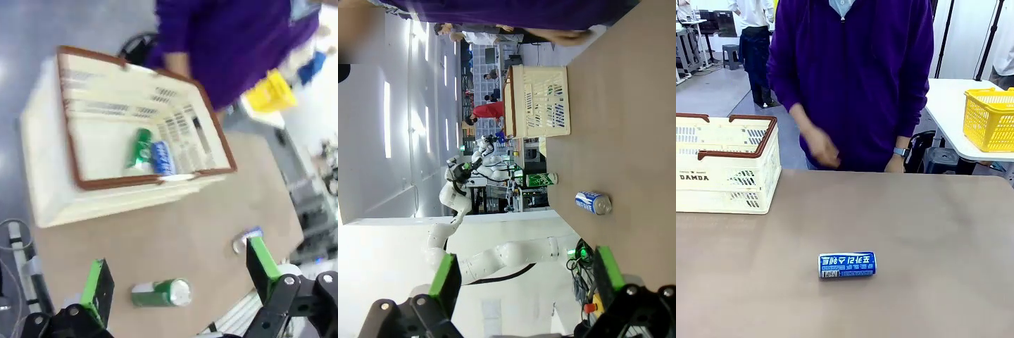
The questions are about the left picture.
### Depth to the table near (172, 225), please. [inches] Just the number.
24.9

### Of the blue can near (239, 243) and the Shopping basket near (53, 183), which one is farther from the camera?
blue can

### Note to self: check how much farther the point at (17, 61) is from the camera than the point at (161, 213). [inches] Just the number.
30.5

